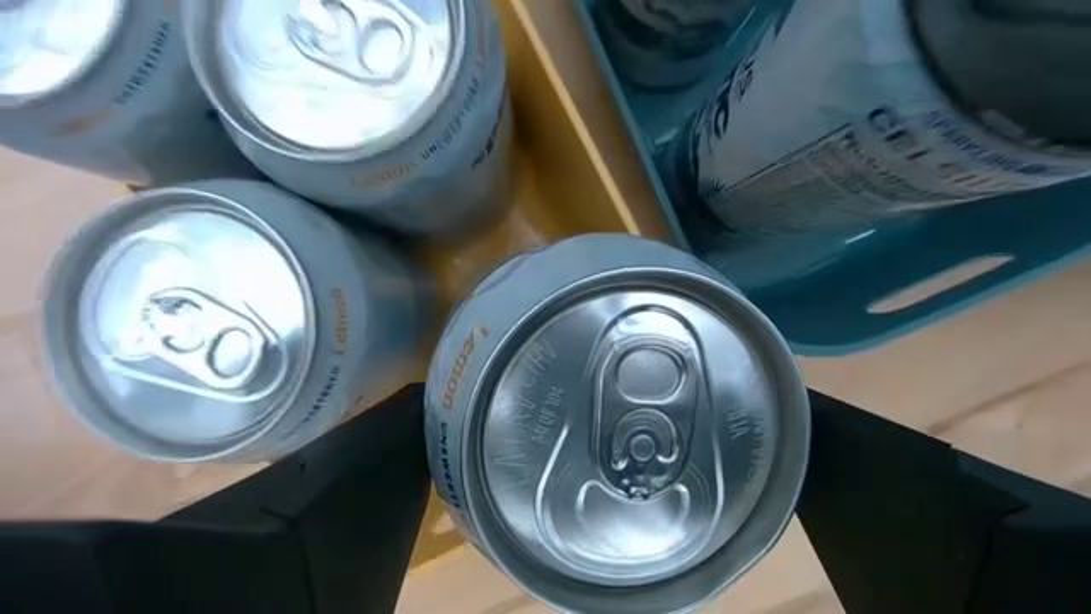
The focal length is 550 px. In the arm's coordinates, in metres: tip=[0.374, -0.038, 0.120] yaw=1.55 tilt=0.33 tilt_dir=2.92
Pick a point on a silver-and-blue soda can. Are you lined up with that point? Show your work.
Silver-and-blue soda can: pixel (870, 121)
Where the gripper would land: (601, 408)
Offset right in the image ≈ 0.043 m
Offset up in the image ≈ 0.051 m
Image right, in the arm's axes = (cos(yaw), sin(yaw)) = (cos(1.55), sin(1.55)) = (0.021, 1.000)
Image up, in the arm's axes = (-sin(yaw), cos(yaw)) = (-1.000, 0.021)
Move = offset right × image right + offset up × image up = 0.043 × (0.021, 1.000) + 0.051 × (-1.000, 0.021) = (-0.050, 0.044) m
Target = tip + move = (0.374, -0.038) + (-0.050, 0.044) = (0.324, 0.006) m
Distance to move = √((-0.050)² + 0.044²) = 0.067 m
Lined up (within 0.02 m)? 0.067 ≥ 0.02, so no
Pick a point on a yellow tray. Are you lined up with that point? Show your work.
Yellow tray: pixel (554, 128)
Where the gripper would land: (601, 408)
Offset right in the image ≈ -0.006 m
Offset up in the image ≈ 0.073 m
Image right, in the arm's axes = (cos(yaw), sin(yaw)) = (cos(1.55), sin(1.55)) = (0.021, 1.000)
Image up, in the arm's axes = (-sin(yaw), cos(yaw)) = (-1.000, 0.021)
Move = offset right × image right + offset up × image up = -0.006 × (0.021, 1.000) + 0.073 × (-1.000, 0.021) = (-0.073, -0.004) m
Target = tip + move = (0.374, -0.038) + (-0.073, -0.004) = (0.301, -0.042) m
Distance to move = √((-0.073)² + (-0.004)²) = 0.073 m
Lined up (within 0.02 m)? 0.073 ≥ 0.02, so no
